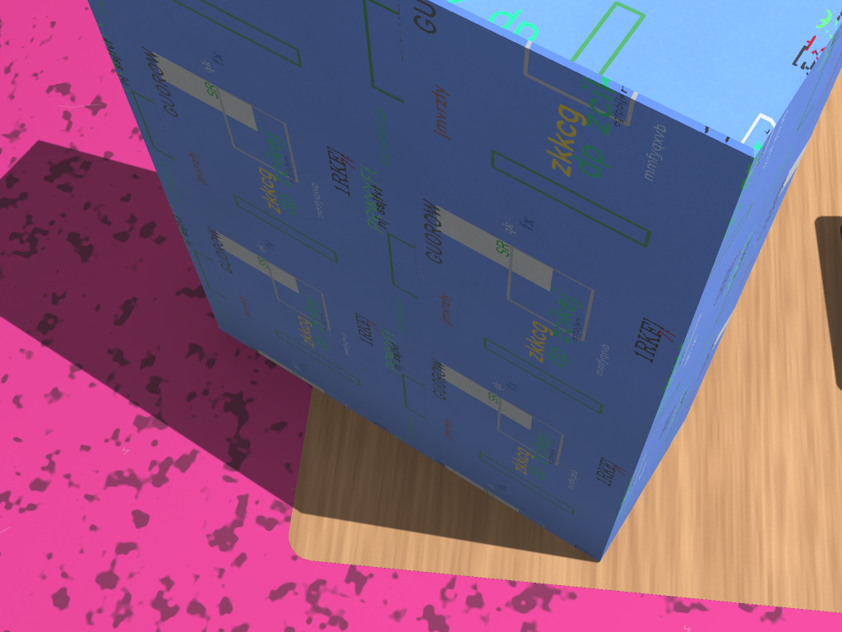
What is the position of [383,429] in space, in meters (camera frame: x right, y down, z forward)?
(-0.012, 0.036, 0.372)

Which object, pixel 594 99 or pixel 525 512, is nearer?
pixel 594 99

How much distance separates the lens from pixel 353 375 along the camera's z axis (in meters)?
0.347

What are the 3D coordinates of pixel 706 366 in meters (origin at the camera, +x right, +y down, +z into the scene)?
(0.080, 0.014, 0.326)

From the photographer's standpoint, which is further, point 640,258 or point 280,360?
point 280,360

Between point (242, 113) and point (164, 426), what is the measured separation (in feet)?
0.507

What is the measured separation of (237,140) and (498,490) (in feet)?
0.470

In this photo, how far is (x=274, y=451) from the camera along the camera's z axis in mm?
371

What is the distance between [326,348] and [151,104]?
0.096 m

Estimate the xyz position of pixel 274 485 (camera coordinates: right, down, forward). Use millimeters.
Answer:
(-46, 53, 366)

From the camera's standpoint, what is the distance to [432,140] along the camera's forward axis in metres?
0.214

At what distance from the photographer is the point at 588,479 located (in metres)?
0.302

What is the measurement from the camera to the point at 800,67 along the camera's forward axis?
172 millimetres

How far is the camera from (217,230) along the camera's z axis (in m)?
0.317

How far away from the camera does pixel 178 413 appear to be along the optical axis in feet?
1.241

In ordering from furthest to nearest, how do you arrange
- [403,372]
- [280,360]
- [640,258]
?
[280,360], [403,372], [640,258]

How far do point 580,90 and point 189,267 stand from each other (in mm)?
250

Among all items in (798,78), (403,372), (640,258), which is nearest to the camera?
(798,78)

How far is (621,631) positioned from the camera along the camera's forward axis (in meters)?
0.342

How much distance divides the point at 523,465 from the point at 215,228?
0.350ft

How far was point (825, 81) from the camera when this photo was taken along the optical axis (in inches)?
8.03

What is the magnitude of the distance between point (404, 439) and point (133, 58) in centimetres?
15.5

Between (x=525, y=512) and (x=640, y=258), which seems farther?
(x=525, y=512)
